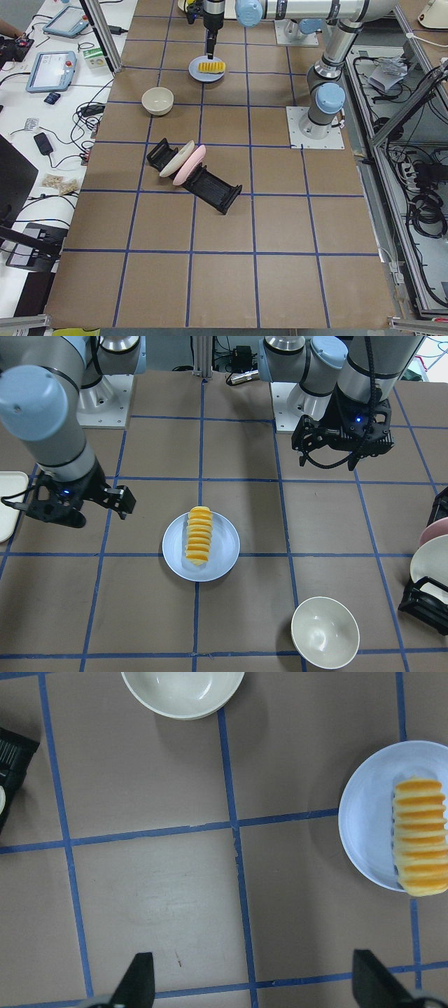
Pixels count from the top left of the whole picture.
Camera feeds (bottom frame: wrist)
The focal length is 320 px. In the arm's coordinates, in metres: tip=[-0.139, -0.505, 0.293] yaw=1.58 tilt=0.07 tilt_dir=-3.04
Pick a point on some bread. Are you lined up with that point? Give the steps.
Bread: at (420, 843)
Where the gripper would land: (238, 872)
Gap right in the picture ≈ 0.225 m
Gap up in the picture ≈ 0.039 m
Picture right, in the arm's axes = (cos(yaw), sin(yaw)) = (cos(1.58), sin(1.58)) = (-0.009, 1.000)
Picture up, in the arm's axes = (-sin(yaw), cos(yaw)) = (-1.000, -0.009)
Move = gap right * picture right + gap up * picture up = 0.225 * (-0.009, 1.000) + 0.039 * (-1.000, -0.009) = (-0.041, 0.225) m
Target = tip + move = (-0.139, -0.505) + (-0.041, 0.225) = (-0.180, -0.280) m
Length of the move = sqrt((-0.041)^2 + 0.225^2) = 0.229 m
Lined up (within 0.02 m)? 0.229 >= 0.02, so no
